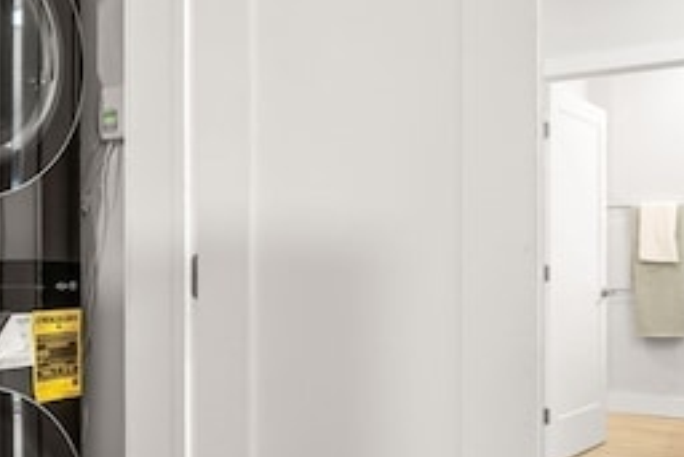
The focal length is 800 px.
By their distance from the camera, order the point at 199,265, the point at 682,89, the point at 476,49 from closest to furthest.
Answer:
1. the point at 476,49
2. the point at 199,265
3. the point at 682,89

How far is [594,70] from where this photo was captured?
13.6ft

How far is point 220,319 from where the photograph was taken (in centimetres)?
149

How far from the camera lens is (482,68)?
1.29m

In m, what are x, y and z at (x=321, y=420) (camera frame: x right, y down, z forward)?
(-0.04, 0.34, 1.40)

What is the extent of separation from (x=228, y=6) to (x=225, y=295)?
21.4 inches

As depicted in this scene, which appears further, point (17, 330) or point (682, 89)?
point (682, 89)

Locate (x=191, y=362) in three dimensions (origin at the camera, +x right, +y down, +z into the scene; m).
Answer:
(-0.30, 0.26, 1.52)

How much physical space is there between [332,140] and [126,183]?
0.47 m

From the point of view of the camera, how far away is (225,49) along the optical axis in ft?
4.94

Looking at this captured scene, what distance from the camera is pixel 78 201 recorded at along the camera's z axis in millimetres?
1686

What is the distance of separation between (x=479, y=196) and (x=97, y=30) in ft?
3.32

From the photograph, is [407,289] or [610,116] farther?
[610,116]

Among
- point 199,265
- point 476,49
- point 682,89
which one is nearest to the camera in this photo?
point 476,49

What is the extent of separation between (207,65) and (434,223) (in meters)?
0.55

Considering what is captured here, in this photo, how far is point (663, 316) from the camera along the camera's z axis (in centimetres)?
591

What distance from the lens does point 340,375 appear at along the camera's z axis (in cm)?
139

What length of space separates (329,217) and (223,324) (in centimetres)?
29

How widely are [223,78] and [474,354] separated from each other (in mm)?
685

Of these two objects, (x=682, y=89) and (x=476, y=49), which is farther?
(x=682, y=89)

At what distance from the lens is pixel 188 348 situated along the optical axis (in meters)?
1.52

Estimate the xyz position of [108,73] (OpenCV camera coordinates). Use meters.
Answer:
(-0.54, -0.35, 1.77)

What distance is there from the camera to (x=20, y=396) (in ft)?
4.80
